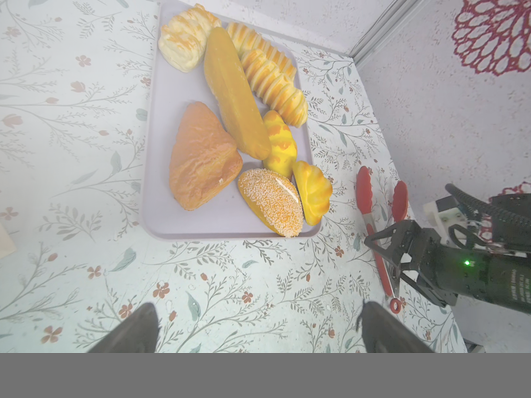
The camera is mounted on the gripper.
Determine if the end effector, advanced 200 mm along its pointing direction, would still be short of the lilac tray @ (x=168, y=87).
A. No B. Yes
B.
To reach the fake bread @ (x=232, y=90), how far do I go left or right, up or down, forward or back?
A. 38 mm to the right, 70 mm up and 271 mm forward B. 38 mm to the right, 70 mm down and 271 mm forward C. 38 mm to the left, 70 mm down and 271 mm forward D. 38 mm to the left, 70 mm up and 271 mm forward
D.
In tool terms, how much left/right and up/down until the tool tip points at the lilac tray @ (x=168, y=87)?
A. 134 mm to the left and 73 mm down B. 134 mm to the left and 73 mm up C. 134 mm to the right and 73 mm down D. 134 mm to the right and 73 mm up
B.
